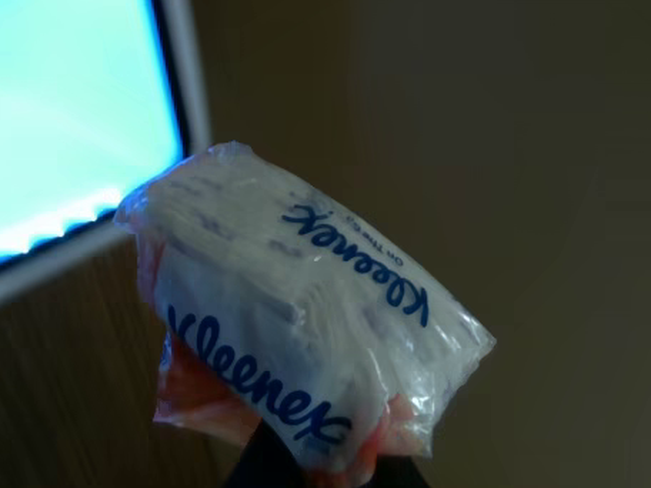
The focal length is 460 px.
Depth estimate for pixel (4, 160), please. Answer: Estimated at 0.108 m.
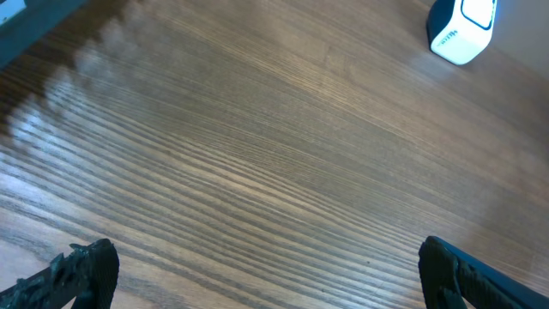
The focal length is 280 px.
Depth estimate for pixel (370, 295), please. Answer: Estimated at 0.259 m.
